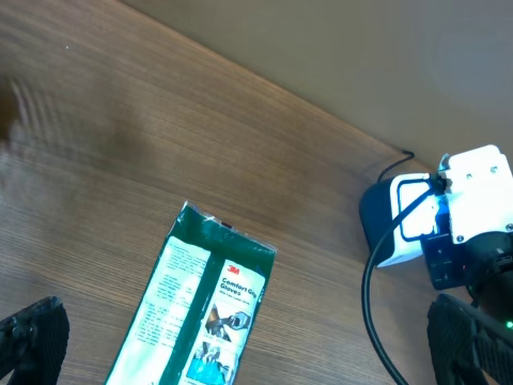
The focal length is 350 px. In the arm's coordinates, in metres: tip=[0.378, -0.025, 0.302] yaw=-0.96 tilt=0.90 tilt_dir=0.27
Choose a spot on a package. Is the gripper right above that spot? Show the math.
Package: pixel (199, 306)
Where the gripper would land: (133, 325)
Offset right in the image ~ 0.069 m
Offset up in the image ~ 0.021 m
Image right, in the arm's axes = (cos(yaw), sin(yaw)) = (cos(-0.96), sin(-0.96)) = (0.574, -0.819)
Image up, in the arm's axes = (-sin(yaw), cos(yaw)) = (0.819, 0.574)
Move = offset right * image right + offset up * image up = 0.069 * (0.574, -0.819) + 0.021 * (0.819, 0.574) = (0.057, -0.044) m
New position = tip + move = (0.378, -0.025) + (0.057, -0.044) = (0.435, -0.069) m
Distance to move = sqrt(0.057**2 + (-0.044)**2) = 0.072 m
Lined up (within 0.02 m)? 0.072 >= 0.02, so no
